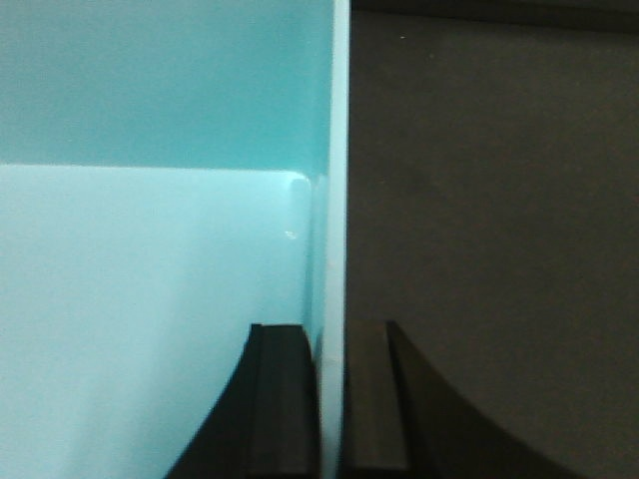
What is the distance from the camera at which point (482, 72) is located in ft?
2.491

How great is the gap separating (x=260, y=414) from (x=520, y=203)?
58.8 centimetres

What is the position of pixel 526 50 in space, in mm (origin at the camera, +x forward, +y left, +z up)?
(791, -327, 272)

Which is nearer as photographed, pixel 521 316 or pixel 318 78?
pixel 318 78

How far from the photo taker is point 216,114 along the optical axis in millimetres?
233

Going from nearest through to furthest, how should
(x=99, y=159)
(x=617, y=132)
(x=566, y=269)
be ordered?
(x=99, y=159), (x=566, y=269), (x=617, y=132)

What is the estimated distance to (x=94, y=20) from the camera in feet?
0.652

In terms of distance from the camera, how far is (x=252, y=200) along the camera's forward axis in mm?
243

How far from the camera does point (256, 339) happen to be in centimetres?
10.8

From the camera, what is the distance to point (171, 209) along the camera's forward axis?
0.234 metres

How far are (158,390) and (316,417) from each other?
14.8 centimetres

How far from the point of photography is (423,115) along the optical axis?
2.306 ft

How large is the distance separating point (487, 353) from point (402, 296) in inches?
3.73

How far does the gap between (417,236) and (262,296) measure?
369 mm

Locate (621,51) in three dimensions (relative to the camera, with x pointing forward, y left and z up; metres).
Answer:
(0.799, -0.481, 0.273)

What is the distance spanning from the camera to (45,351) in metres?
0.210

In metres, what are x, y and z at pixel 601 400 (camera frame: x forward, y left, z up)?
(0.452, -0.254, -0.161)

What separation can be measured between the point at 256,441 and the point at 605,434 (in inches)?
18.17

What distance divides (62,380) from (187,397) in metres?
0.052

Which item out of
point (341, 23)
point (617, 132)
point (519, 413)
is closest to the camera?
point (341, 23)

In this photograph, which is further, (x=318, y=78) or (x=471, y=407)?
(x=318, y=78)

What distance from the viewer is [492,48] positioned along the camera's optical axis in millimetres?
788
